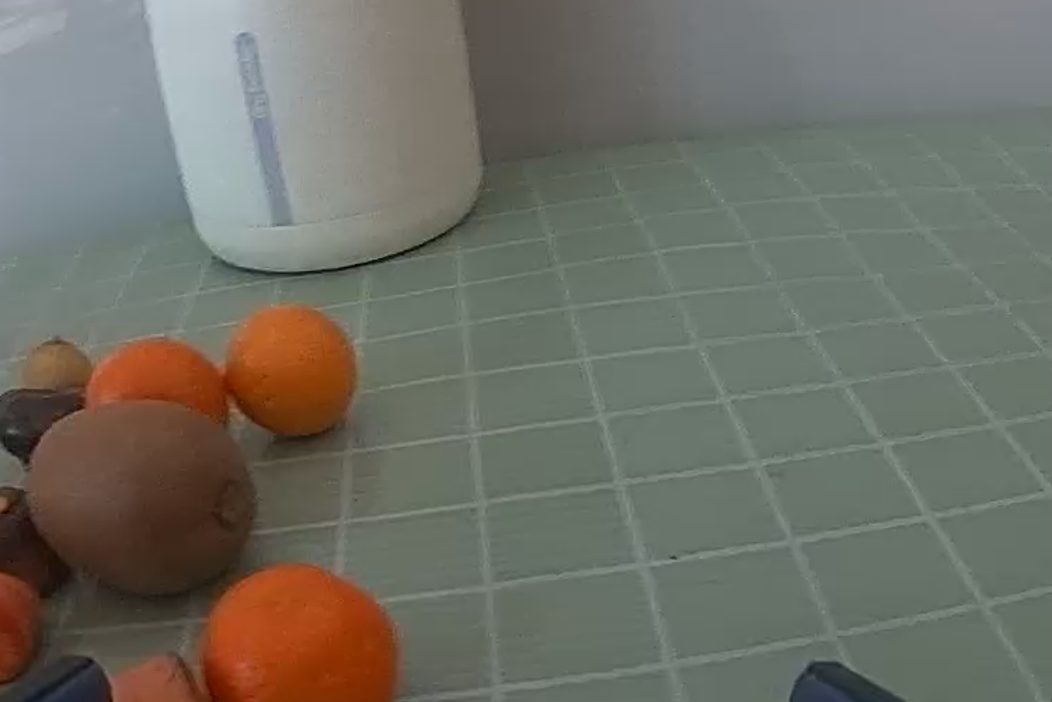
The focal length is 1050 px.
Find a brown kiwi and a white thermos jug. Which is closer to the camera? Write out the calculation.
Brown kiwi: at (139, 492), depth ≈ 23.2 cm
White thermos jug: at (303, 10), depth ≈ 35.9 cm
Depths: 23.2 < 35.9
Closer to the camera: brown kiwi
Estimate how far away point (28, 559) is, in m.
0.250
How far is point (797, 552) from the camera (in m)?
0.236
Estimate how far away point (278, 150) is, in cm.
38.2
